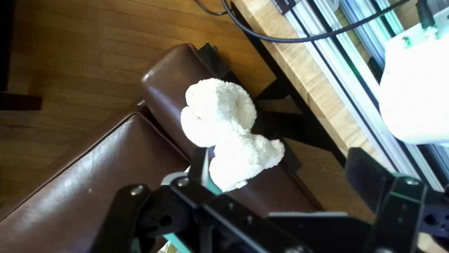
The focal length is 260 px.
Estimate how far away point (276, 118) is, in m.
0.651
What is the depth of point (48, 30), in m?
0.949
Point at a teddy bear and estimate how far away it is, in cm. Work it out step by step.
Pixel: (219, 114)
Opposite edges: (199, 81), (255, 175)
Apparent span = √((255 − 199)² + (175 − 81)²) = 109 px
True span ≈ 16.0 cm
Depth = focal length × true span / apparent span = 260 × 16.0 / 109 = 38.2 cm
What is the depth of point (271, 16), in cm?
35.7
